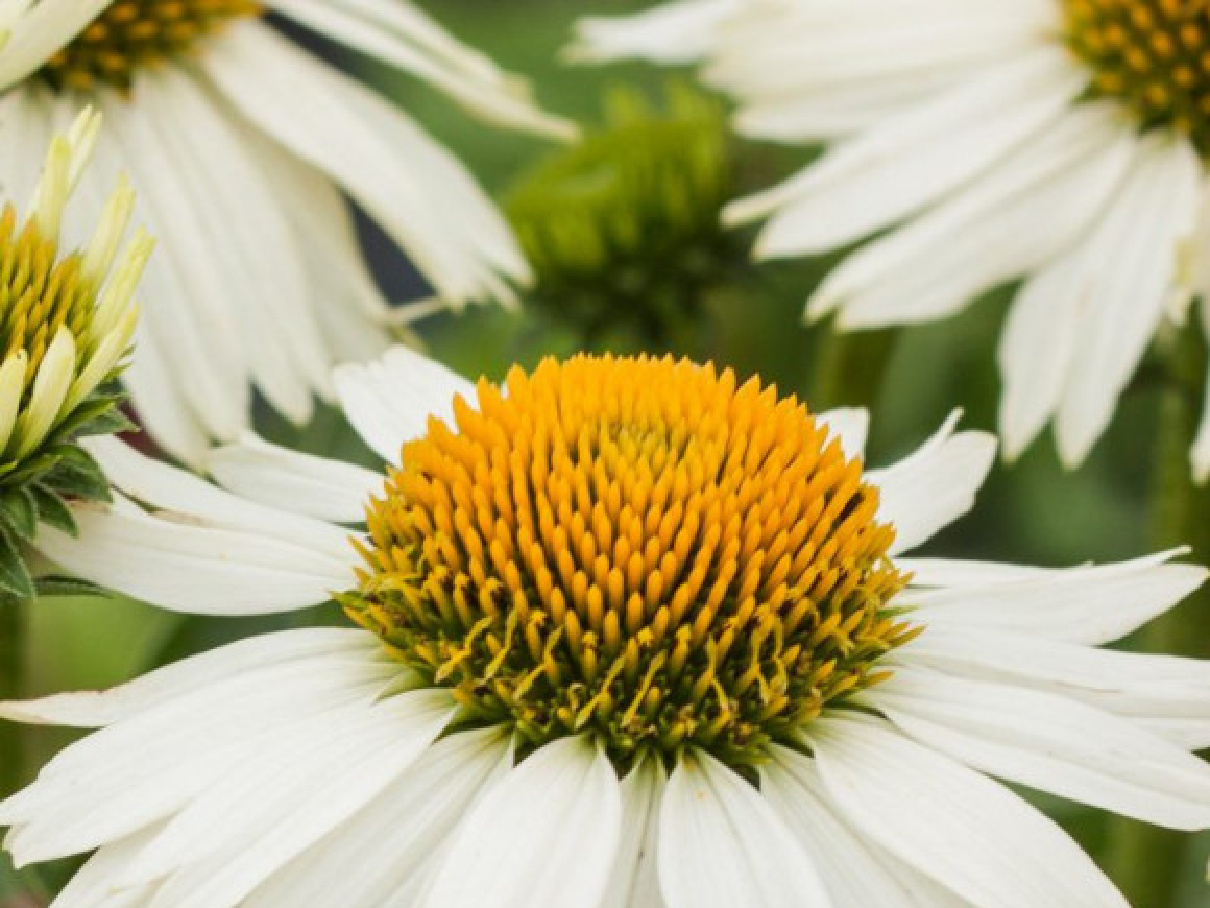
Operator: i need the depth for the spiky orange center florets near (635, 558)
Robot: Approx. 9.4 inches.
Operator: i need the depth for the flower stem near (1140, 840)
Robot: Approx. 12.1 inches.
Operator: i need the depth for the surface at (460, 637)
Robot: Approx. 9.6 inches.
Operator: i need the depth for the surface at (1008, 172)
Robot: Approx. 11.8 inches.
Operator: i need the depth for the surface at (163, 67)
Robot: Approx. 11.6 inches.
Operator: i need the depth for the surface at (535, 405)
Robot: Approx. 9.8 inches.
